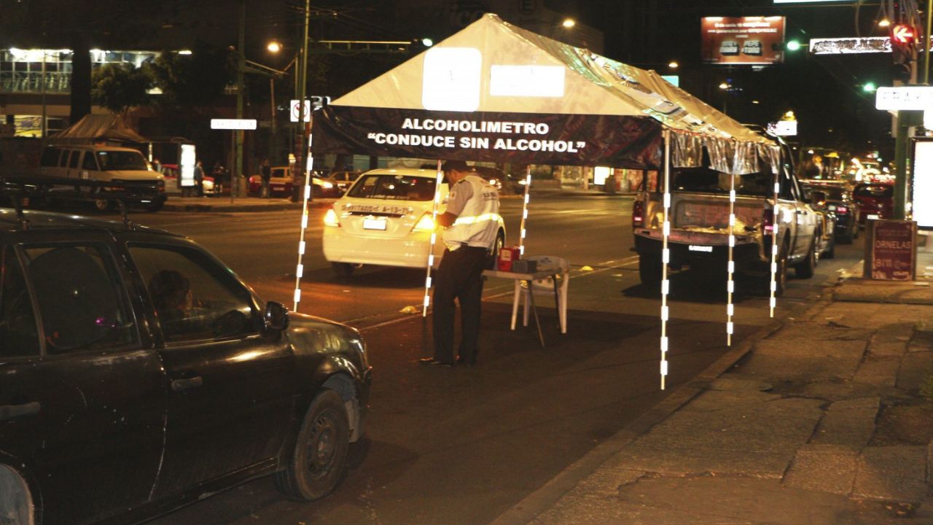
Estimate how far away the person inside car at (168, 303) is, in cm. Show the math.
Endpoints: (164, 269), (180, 334)
Real size ≈ 31.5 cm
Apparent size = sqrt((180 - 164)^2 + (334 - 269)^2) = 67 px
Focal length ≈ 1070 px
Distance = focal length * real size / apparent size = 1070 * 31.5 / 67 = 503.1 cm
